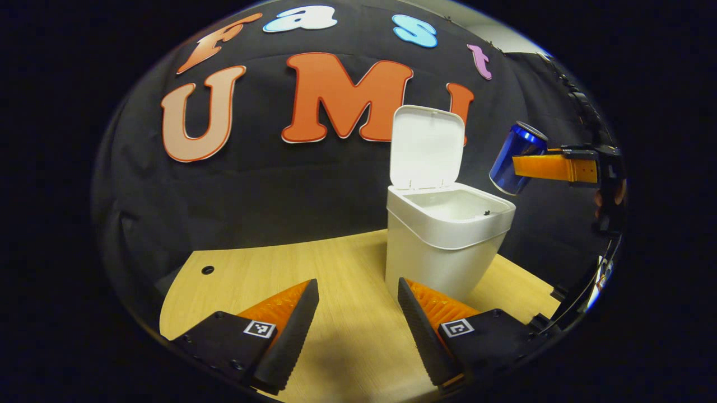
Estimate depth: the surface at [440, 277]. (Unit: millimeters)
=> ~229 millimetres.
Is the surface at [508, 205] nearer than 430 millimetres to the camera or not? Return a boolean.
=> True
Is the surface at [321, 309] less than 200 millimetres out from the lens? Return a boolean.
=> False
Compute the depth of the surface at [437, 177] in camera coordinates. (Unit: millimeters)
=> ~384 millimetres.
